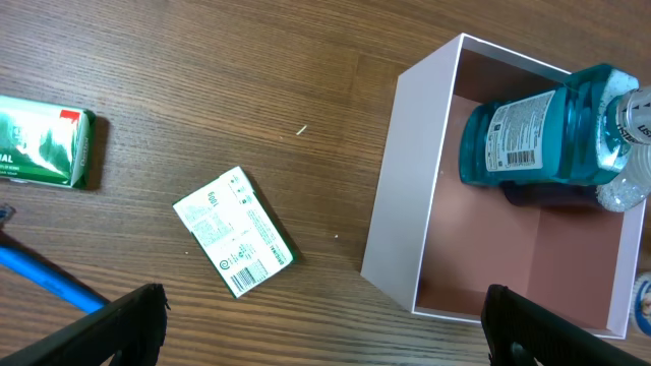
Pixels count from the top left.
(1) Imagine arms parked at each side of the frame. Which arm, right or left, would need to stretch less to reach the bottle at x=556, y=136?
Solution: right
(2) To centre the box at x=458, y=242 in the next shot, should the wrist yaw left or right?
Solution: right
(3) If you subtract the horizontal image position of the green packet at x=46, y=130 from that of the bottle at x=556, y=136, measured from the left edge, is the result positive?
Solution: yes
(4) Which side, right or left, should the arm veer to avoid clipping the box at x=458, y=242?
Solution: left
